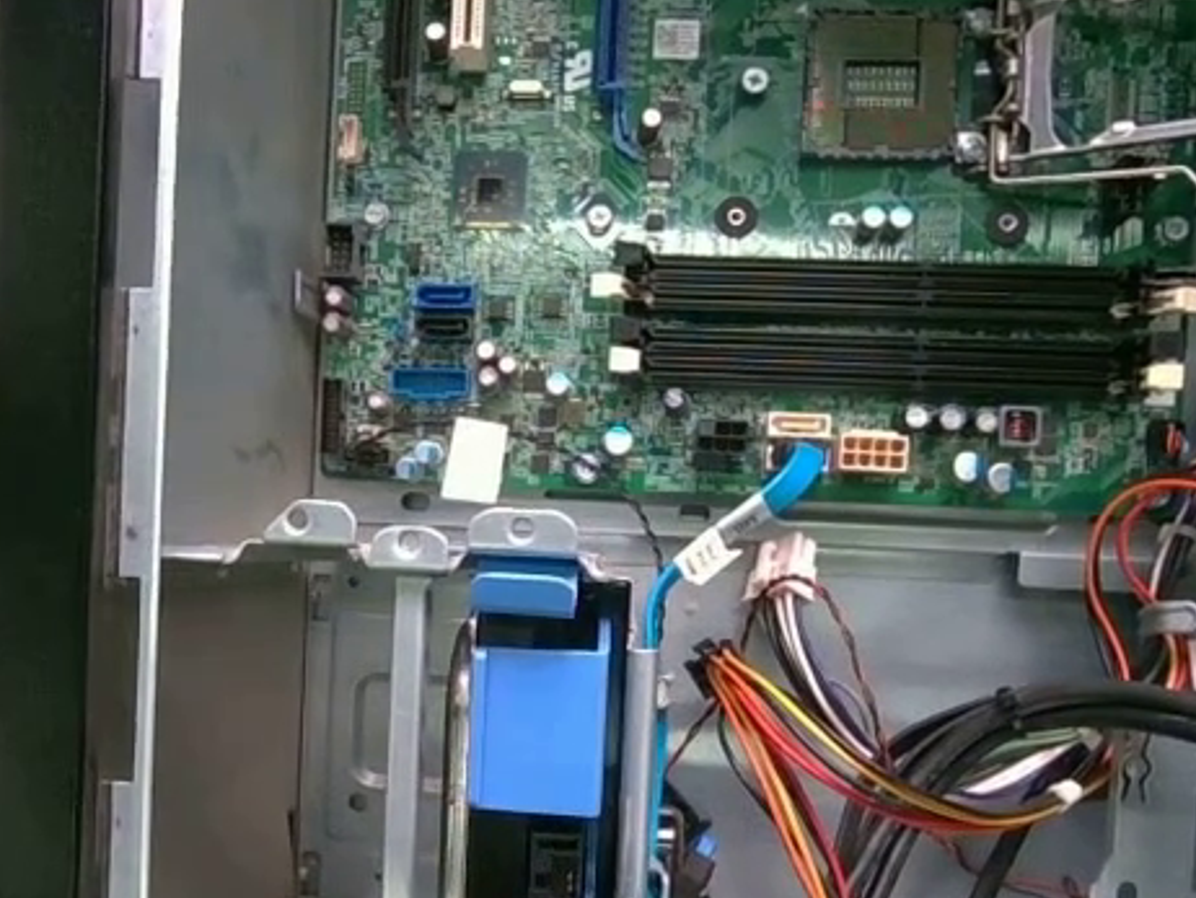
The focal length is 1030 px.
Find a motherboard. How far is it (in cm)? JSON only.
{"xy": [676, 213], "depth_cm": 29.9}
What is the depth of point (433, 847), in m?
0.180
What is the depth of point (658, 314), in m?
0.295
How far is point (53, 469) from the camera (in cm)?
15.5
